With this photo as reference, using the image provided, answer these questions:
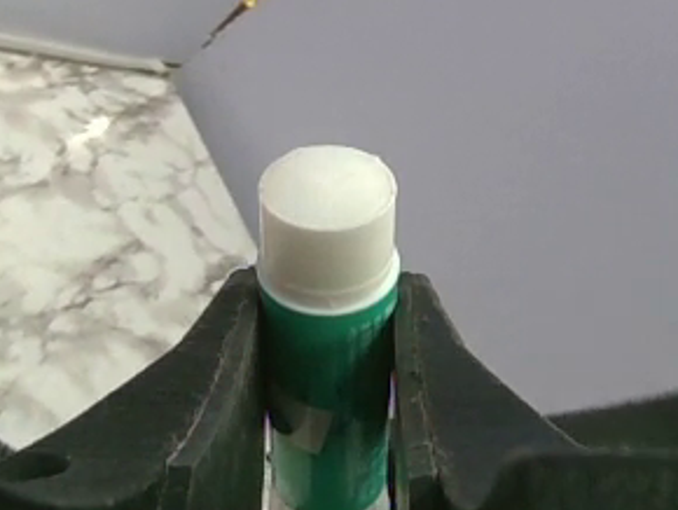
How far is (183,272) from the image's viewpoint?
81.5 centimetres

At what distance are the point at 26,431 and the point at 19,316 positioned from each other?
0.08 m

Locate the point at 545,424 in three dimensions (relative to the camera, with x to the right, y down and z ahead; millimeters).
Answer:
(19, 16, 86)

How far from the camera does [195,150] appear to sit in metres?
0.94

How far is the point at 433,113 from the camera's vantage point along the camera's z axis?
87.8 centimetres

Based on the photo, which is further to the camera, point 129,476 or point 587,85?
point 587,85

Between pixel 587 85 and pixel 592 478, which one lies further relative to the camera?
pixel 587 85

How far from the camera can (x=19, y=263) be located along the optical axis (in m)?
0.66

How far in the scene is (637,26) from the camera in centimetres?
78.3

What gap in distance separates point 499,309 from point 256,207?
272mm

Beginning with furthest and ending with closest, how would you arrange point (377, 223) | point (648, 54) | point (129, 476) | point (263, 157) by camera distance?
point (263, 157), point (648, 54), point (377, 223), point (129, 476)

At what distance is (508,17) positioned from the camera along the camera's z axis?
839 mm

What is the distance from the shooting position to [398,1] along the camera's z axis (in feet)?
2.92

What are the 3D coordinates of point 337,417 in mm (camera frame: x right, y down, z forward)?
(0, 15, 89)

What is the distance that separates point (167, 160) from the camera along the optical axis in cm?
88.6

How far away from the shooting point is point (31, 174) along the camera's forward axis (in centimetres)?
71.8

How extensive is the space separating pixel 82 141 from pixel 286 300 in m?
0.71

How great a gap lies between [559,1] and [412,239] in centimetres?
26.5

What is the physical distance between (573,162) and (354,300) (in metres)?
0.73

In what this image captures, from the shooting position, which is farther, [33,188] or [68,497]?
[33,188]

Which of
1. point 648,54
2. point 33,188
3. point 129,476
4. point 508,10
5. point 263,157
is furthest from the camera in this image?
point 263,157

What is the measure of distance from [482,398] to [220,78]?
0.93 m

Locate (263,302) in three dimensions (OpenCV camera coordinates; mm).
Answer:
(-10, 6, 128)
